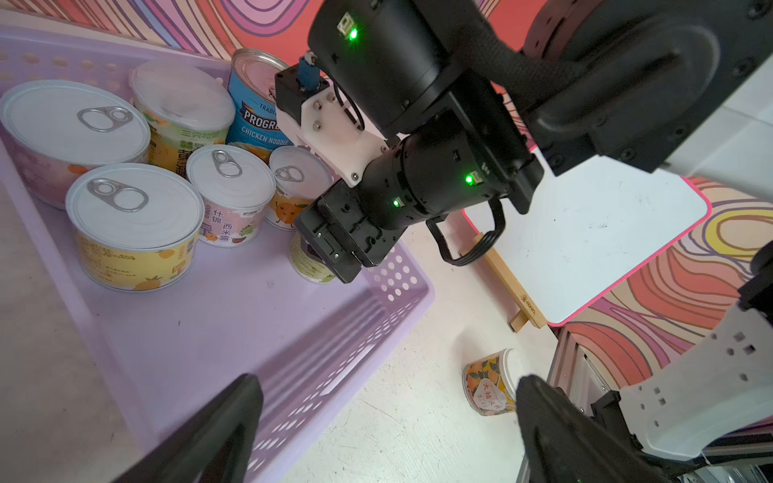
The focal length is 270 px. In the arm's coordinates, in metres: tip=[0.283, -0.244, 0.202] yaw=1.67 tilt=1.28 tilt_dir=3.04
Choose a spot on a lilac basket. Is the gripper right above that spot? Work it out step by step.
Lilac basket: at (242, 317)
Going straight down, the gripper lands at: (285, 438)
Error right in the image ≈ -0.040 m
Error up in the image ≈ 0.092 m
Image right, in the arm's axes = (cos(yaw), sin(yaw)) = (cos(1.67), sin(1.67)) = (-0.099, 0.995)
Image up, in the arm's axes = (-sin(yaw), cos(yaw)) = (-0.995, -0.099)
Move = error right * image right + error up * image up = -0.040 * (-0.099, 0.995) + 0.092 * (-0.995, -0.099) = (-0.088, -0.049) m
Target = tip + move = (0.283, -0.244) + (-0.088, -0.049) = (0.195, -0.293) m
Length of the move = sqrt((-0.088)^2 + (-0.049)^2) = 0.101 m
Lined up (within 0.02 m)? 0.101 >= 0.02, so no
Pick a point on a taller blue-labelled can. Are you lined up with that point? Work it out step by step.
Taller blue-labelled can: at (256, 135)
Going straight down, the gripper lands at: (285, 438)
Error right in the image ≈ -0.096 m
Error up in the image ≈ 0.243 m
Image right, in the arm's axes = (cos(yaw), sin(yaw)) = (cos(1.67), sin(1.67)) = (-0.099, 0.995)
Image up, in the arm's axes = (-sin(yaw), cos(yaw)) = (-0.995, -0.099)
Move = error right * image right + error up * image up = -0.096 * (-0.099, 0.995) + 0.243 * (-0.995, -0.099) = (-0.232, -0.120) m
Target = tip + move = (0.283, -0.244) + (-0.232, -0.120) = (0.051, -0.364) m
Length of the move = sqrt((-0.232)^2 + (-0.120)^2) = 0.261 m
Lined up (within 0.02 m)? 0.261 >= 0.02, so no
